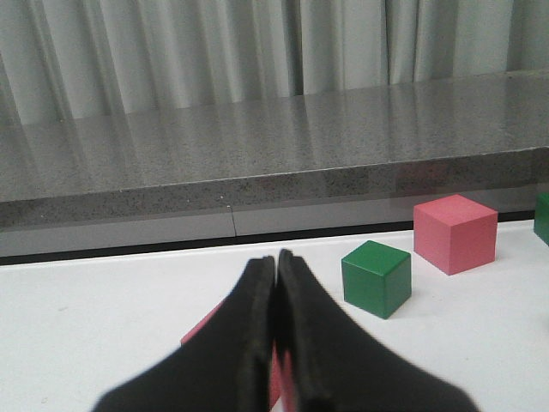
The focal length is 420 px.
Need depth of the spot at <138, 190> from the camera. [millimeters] Looking through the camera, the spot at <138, 190> is about 544 mm away.
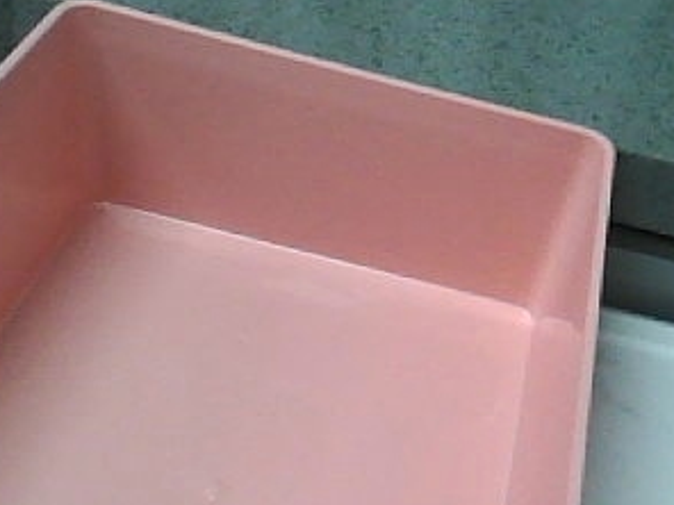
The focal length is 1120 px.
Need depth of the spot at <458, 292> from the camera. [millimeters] Looking through the camera, the spot at <458, 292> is about 541 mm away.
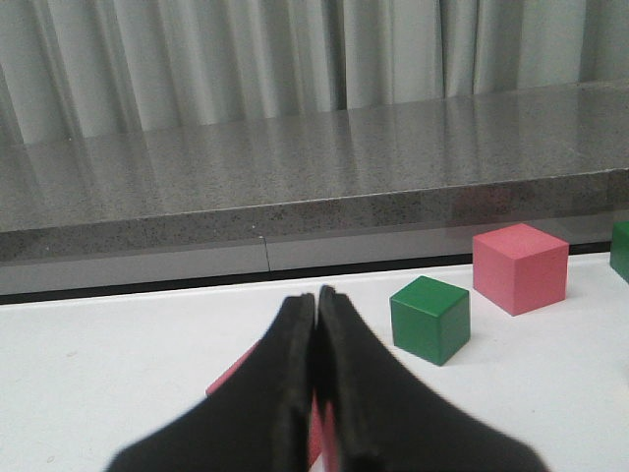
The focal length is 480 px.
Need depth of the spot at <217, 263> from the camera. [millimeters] Looking through the camera, the spot at <217, 263> is about 569 mm away.
